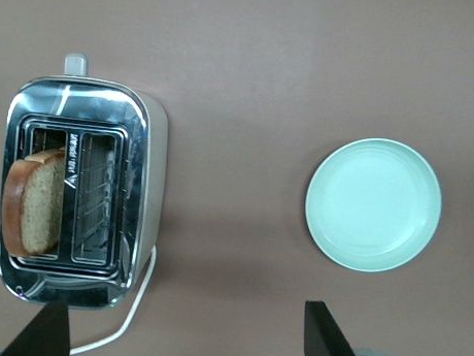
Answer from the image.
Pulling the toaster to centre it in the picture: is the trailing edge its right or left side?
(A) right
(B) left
(B) left

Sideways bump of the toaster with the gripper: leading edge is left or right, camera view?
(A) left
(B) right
(A) left

